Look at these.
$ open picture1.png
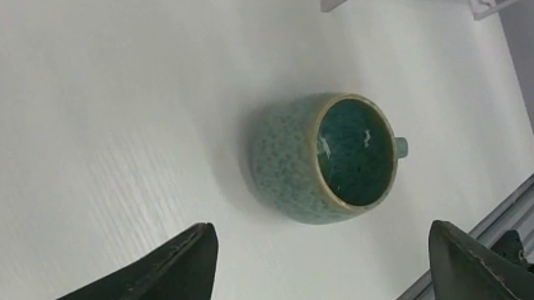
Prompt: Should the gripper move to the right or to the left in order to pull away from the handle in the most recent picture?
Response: left

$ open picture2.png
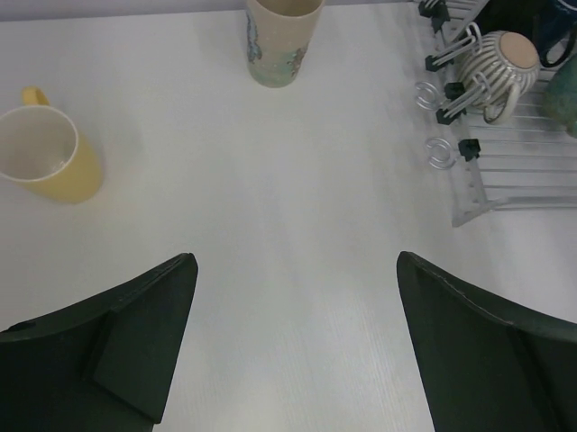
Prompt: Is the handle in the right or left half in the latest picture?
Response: left

